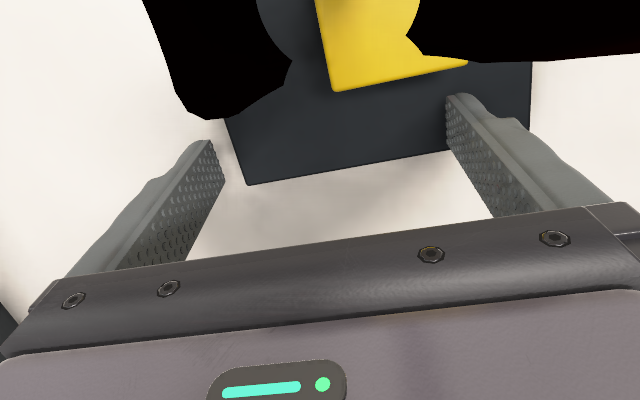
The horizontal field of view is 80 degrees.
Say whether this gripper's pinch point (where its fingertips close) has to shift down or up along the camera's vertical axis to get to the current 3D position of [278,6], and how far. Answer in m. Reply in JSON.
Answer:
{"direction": "up", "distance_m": 0.051}

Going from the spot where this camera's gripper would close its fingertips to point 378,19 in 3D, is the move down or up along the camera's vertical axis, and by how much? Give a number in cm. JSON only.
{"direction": "up", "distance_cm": 3.3}

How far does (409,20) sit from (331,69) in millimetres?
31

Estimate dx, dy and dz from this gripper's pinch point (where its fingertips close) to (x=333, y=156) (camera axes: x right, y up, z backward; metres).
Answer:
(0.003, -0.007, -0.004)

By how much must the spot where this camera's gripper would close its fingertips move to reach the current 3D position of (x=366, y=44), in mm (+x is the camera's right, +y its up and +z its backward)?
(12, 27, 49)

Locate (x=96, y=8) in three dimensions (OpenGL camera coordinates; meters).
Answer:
(-0.101, 0.087, -0.174)

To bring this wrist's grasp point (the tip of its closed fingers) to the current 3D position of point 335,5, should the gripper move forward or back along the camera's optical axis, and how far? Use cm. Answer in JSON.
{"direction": "back", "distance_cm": 5.5}

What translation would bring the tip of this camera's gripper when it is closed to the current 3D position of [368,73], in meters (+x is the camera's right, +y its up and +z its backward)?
(0.014, 0.018, 0.044)

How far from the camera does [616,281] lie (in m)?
0.06

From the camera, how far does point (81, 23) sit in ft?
0.58

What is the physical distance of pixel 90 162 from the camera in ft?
0.69

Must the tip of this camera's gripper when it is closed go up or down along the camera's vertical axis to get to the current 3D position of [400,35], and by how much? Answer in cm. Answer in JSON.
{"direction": "up", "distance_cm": 2.9}

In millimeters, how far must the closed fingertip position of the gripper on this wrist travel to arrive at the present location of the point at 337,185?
35

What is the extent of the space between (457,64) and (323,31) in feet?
0.16

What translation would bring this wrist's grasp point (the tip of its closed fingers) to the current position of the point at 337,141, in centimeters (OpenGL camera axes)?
(0.5, 0.0, 0.0)

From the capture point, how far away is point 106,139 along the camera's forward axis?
8.04 inches

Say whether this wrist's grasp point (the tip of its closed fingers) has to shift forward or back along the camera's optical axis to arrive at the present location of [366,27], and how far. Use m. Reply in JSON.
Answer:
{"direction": "back", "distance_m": 0.052}

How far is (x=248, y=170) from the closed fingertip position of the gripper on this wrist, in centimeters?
4.3

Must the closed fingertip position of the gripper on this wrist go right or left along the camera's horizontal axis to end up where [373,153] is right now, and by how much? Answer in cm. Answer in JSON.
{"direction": "right", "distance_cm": 2.2}

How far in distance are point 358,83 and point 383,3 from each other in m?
0.03
